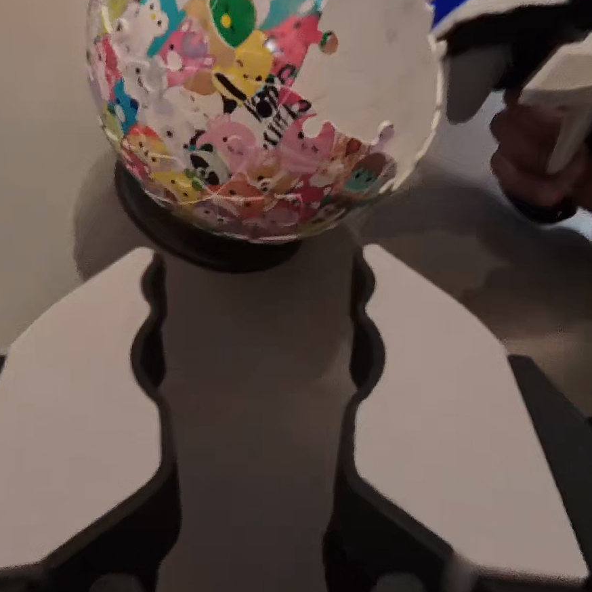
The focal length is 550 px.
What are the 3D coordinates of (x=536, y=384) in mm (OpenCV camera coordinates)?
(38, 14, 89)

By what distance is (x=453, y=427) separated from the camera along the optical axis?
80 millimetres

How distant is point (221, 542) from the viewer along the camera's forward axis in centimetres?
17.0

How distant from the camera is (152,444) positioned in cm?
7.5

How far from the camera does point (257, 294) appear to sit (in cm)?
23.0

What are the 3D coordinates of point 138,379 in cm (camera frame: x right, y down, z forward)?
(-2.5, 1.3, 8.5)

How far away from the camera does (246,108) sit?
14.7 cm

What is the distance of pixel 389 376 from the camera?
0.288 ft

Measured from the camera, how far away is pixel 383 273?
11.4cm

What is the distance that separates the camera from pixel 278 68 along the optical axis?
143 millimetres

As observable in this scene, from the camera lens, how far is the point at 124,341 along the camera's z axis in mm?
93

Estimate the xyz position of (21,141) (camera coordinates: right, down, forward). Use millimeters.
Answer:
(-116, -65, 222)
